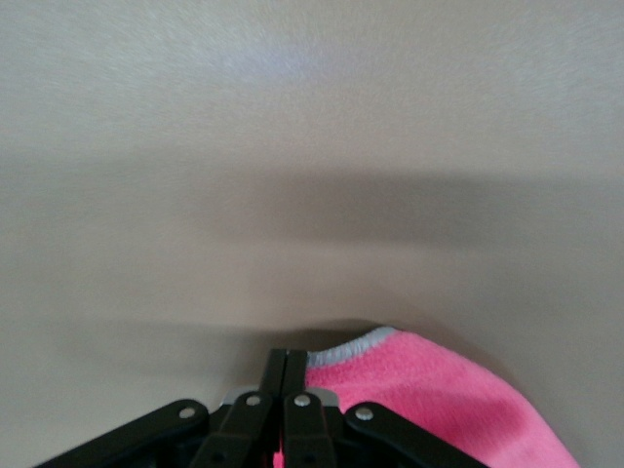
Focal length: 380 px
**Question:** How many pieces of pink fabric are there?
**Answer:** There is one piece of pink fabric.

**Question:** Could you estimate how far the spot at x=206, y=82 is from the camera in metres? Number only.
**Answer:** 0.143

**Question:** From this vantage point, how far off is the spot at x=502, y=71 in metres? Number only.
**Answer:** 0.143

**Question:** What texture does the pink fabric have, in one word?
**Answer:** Fuzzy

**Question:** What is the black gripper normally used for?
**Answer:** It is used for grasping and holding objects.

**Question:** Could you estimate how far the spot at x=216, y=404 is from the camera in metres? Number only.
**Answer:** 0.186

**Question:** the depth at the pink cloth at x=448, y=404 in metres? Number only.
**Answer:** 0.164

